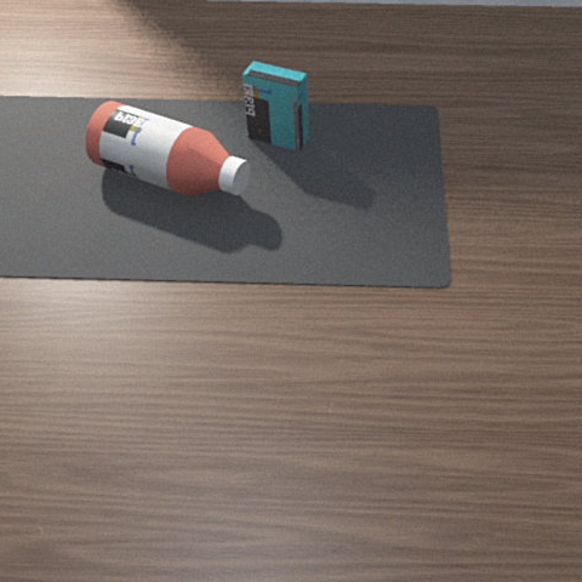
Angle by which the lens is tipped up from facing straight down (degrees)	42
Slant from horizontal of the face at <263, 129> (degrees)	90
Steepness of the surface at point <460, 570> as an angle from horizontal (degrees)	0
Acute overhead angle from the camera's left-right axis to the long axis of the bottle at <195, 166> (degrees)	28
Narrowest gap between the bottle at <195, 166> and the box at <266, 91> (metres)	0.05
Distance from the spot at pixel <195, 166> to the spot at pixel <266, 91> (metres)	0.10
